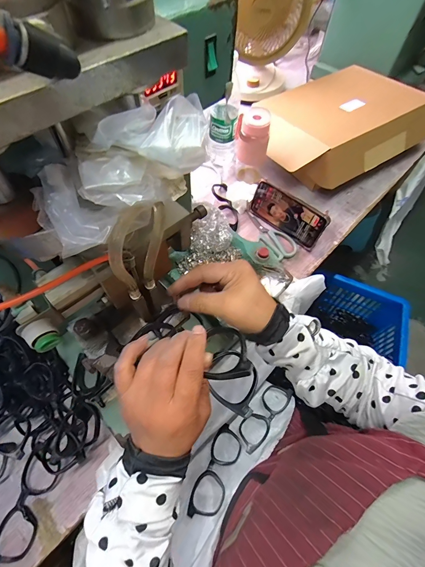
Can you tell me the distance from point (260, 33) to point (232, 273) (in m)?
0.85

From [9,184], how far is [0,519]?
1.471 feet

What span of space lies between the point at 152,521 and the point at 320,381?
211 mm

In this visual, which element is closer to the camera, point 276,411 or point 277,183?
point 276,411

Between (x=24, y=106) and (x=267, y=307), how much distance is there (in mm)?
232

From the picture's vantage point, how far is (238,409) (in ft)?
0.84

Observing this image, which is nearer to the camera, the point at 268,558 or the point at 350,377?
the point at 268,558

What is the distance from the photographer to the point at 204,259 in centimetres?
50.0

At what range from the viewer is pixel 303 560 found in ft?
0.66

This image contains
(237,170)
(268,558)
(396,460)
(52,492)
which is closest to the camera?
(268,558)

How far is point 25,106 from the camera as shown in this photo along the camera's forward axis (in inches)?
4.23

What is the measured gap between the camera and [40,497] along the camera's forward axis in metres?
0.38

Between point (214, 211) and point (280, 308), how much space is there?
0.986ft

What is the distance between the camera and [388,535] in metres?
0.20

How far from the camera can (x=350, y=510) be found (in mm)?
219

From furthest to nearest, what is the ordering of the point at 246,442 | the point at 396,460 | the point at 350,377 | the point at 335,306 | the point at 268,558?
the point at 335,306
the point at 246,442
the point at 350,377
the point at 396,460
the point at 268,558

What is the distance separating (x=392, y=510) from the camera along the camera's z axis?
206mm

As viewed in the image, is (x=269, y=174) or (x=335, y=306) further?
(x=335, y=306)

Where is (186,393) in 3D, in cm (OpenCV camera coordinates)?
(-2.0, 8.6, 22.5)

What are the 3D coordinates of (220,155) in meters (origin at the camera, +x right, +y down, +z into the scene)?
(0.020, -0.327, 0.736)

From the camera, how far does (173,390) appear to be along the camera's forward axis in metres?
0.23

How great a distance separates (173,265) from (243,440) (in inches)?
12.91

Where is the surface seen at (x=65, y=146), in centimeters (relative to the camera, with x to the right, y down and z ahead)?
(-8.0, -7.5, 15.5)
